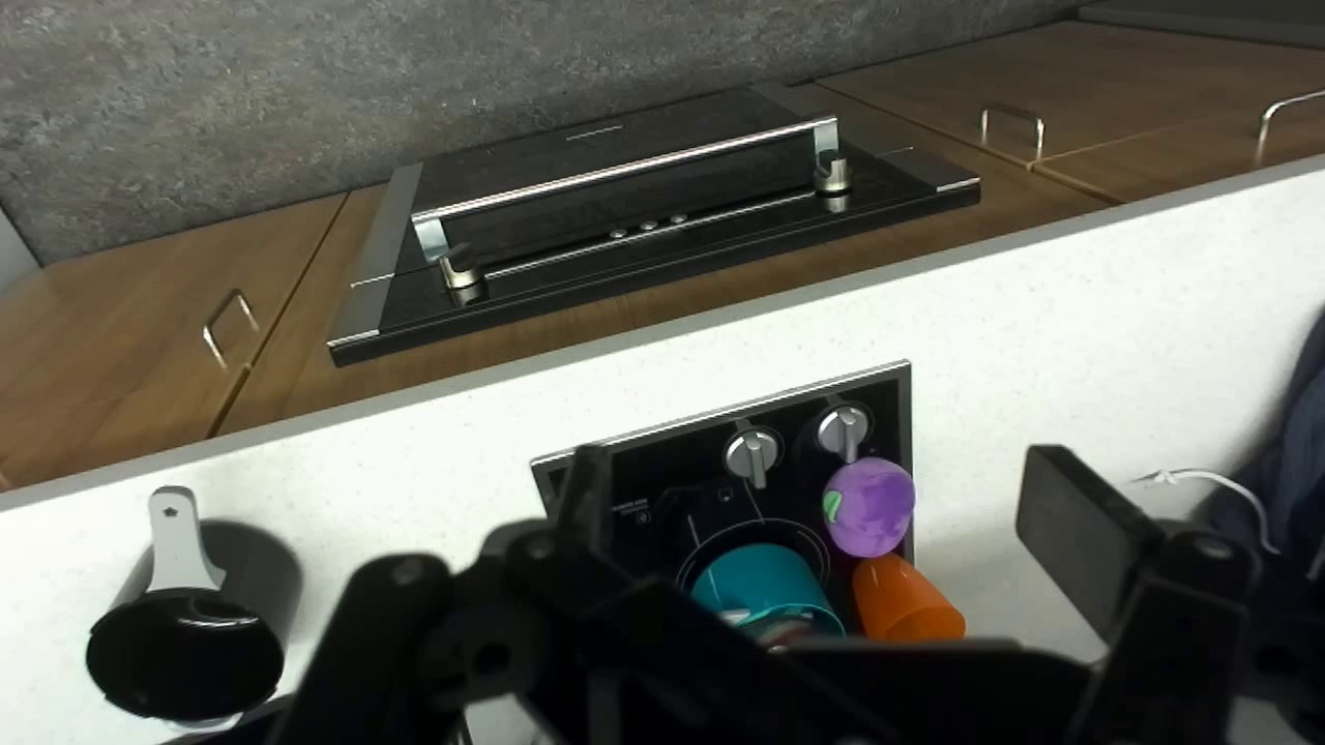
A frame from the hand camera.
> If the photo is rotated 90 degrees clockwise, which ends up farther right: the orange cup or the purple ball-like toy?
the purple ball-like toy
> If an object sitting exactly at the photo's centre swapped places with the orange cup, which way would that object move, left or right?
right
